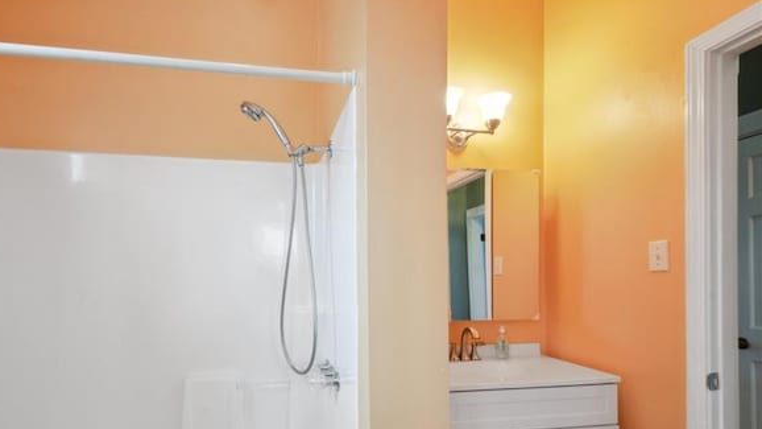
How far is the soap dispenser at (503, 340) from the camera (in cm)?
205.1
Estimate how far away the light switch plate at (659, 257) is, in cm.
155.3
